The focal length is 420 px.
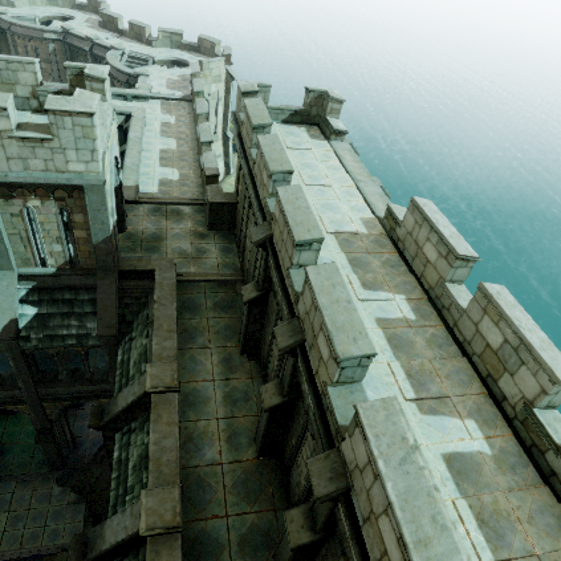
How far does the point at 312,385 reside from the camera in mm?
7625

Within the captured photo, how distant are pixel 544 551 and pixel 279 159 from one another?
9.58 meters

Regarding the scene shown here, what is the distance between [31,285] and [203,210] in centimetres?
802

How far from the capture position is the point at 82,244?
14127mm

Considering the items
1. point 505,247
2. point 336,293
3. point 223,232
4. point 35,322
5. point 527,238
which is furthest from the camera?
point 527,238

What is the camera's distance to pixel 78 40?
3770 centimetres

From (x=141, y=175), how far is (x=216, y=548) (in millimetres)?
17632

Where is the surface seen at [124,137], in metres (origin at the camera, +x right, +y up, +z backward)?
(-10.07, 9.20, -27.02)

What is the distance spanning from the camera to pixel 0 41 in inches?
1571

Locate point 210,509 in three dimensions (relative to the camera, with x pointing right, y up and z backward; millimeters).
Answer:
(-1708, -5531, -10203)

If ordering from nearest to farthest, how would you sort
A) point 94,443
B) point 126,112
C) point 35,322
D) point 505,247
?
point 35,322
point 94,443
point 126,112
point 505,247

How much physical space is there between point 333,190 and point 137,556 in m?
11.1

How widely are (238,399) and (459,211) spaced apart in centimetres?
6874

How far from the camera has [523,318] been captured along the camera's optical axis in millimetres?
7925

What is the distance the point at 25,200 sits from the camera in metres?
12.7

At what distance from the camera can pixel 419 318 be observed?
950cm

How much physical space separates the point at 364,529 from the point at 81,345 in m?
12.5

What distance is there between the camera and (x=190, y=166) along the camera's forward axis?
23.3m

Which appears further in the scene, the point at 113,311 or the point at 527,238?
the point at 527,238

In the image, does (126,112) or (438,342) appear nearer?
(438,342)

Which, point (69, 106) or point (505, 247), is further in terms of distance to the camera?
point (505, 247)

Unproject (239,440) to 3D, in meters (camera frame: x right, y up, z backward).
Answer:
(-1.14, -4.40, -11.64)

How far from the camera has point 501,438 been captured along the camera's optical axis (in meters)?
7.52
